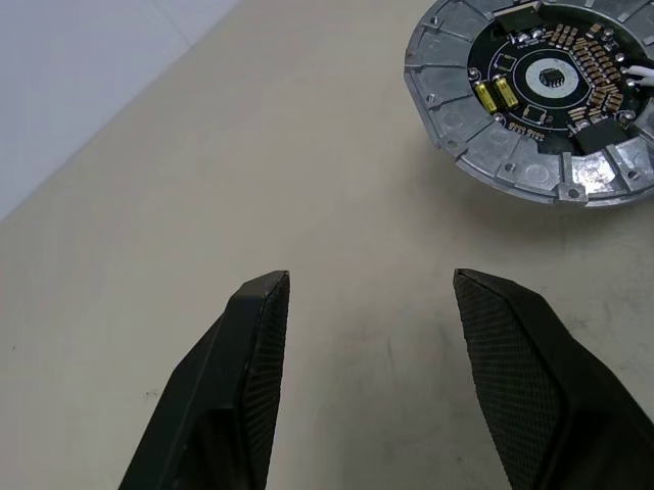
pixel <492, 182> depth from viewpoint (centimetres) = 12.0
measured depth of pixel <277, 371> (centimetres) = 8.2
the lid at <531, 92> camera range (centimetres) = 12.9
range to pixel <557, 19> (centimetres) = 13.1
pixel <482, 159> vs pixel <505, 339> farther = pixel <482, 159>
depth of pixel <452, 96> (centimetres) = 12.7
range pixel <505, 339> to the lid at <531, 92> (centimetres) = 9.2
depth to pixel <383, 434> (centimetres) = 12.8
